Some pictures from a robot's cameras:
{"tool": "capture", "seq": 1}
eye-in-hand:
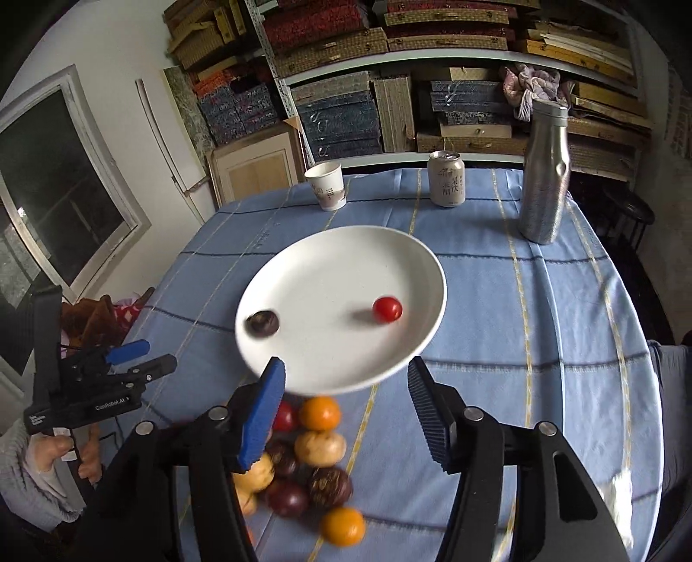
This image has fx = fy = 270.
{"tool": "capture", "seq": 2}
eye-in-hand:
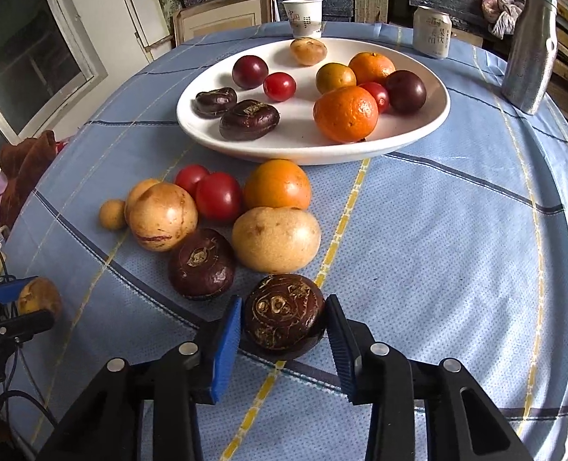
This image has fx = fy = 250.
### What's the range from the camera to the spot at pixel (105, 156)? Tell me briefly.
I'd estimate 25.4 cm.

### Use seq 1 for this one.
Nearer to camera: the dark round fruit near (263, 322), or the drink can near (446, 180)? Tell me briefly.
The dark round fruit, it seems.

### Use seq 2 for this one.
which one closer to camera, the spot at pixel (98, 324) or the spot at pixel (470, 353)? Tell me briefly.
Should be the spot at pixel (470, 353).

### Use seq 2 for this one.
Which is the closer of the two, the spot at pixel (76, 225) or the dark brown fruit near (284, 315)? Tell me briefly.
The dark brown fruit near (284, 315) sits closer.

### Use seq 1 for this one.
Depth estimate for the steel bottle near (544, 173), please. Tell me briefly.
It's 25.2 cm away.

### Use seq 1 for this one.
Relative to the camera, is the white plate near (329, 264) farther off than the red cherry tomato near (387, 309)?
Yes

